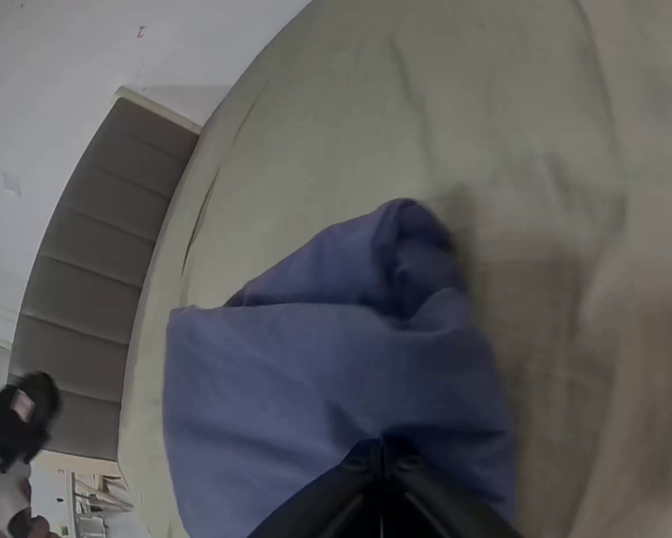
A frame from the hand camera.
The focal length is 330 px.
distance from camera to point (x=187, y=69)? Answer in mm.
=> 930
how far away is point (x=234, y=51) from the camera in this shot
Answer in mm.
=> 877
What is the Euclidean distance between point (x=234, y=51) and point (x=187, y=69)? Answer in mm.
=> 186
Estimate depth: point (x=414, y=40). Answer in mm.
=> 208
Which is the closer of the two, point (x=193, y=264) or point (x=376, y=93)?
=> point (x=376, y=93)
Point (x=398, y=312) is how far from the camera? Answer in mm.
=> 119
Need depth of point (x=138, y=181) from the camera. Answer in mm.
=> 937
